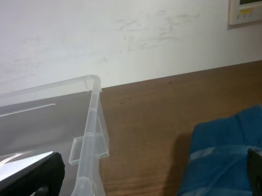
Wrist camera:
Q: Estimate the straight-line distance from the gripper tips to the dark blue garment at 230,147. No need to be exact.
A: ~17 cm
